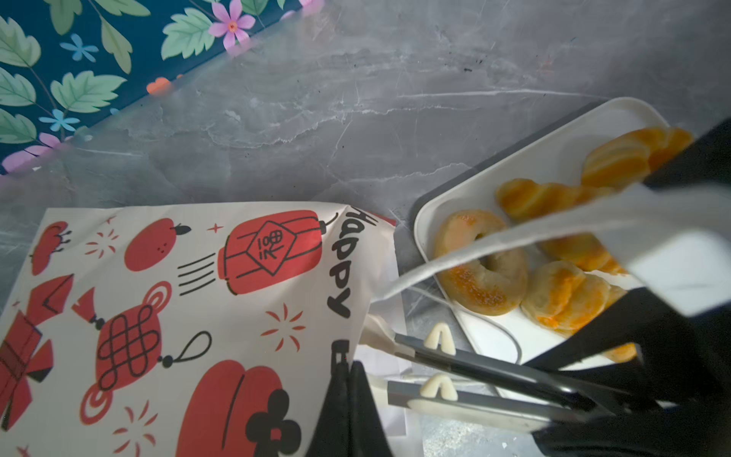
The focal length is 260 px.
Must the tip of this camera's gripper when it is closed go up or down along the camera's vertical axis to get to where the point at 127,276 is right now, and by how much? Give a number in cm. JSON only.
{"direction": "up", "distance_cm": 1.9}

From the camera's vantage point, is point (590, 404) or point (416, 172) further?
point (416, 172)

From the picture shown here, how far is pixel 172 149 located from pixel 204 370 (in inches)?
11.29

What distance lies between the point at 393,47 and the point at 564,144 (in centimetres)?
23.7

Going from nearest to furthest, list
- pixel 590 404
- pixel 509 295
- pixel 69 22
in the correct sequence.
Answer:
pixel 590 404
pixel 509 295
pixel 69 22

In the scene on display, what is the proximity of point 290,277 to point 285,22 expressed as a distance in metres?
0.383

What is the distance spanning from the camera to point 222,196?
30.5 centimetres

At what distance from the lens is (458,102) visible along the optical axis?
316 millimetres

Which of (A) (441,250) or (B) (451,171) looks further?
(B) (451,171)

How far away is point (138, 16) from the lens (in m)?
0.296

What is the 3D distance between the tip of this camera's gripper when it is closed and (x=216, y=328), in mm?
102

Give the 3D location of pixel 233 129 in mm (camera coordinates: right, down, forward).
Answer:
(-148, -122, 325)

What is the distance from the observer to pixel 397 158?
30.5 cm

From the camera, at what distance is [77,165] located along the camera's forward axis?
326 mm

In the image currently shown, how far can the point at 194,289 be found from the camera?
177mm

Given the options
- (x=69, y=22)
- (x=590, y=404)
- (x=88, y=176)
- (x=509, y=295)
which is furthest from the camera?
(x=88, y=176)

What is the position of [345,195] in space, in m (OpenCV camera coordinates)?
(-0.007, -0.039, 0.298)

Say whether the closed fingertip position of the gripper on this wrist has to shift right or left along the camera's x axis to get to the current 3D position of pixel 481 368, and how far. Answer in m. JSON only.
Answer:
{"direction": "right", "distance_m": 0.080}

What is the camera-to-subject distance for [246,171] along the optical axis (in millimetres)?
311

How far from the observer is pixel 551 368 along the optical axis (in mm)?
150

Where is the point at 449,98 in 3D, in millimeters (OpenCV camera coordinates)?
(124, -157, 318)

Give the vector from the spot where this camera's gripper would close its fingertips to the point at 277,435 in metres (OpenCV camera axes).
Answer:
(-0.030, 0.030, 0.015)

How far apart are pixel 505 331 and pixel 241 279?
251 millimetres

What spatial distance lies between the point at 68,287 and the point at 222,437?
0.190m

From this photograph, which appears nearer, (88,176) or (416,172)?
(416,172)

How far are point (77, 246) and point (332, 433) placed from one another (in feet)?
0.956

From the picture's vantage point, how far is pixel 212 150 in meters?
0.320
